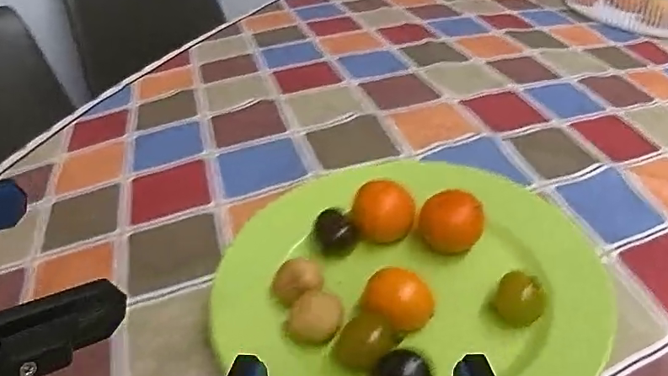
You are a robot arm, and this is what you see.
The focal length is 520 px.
If told to leave out the wider object, which of the green plate located at (546,363) or the orange located at (452,215) would you keep?
Answer: the orange
Shooting from very close at one fixed distance, which of the green plate located at (546,363) or the orange located at (452,215) would need fewer photos stitched together to cover all of it?
Answer: the orange
Because of the orange located at (452,215), which side of the frame is the safe lane, left or right?
Answer: left
